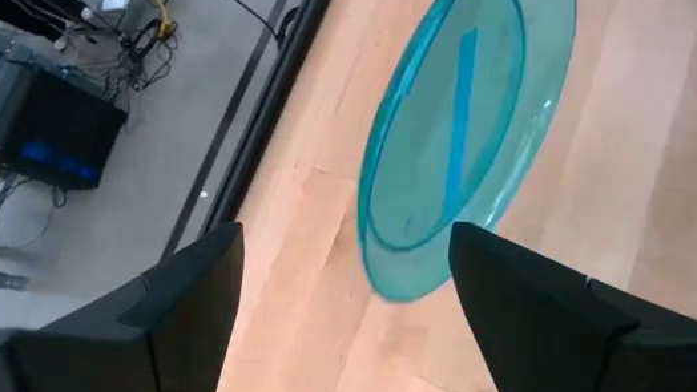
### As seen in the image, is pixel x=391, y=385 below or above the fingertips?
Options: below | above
below

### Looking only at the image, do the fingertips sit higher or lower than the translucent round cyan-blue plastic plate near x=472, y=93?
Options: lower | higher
lower

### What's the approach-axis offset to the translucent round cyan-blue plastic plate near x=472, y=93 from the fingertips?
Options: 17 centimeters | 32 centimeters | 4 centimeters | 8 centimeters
8 centimeters

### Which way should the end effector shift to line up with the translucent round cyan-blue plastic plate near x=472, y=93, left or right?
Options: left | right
right

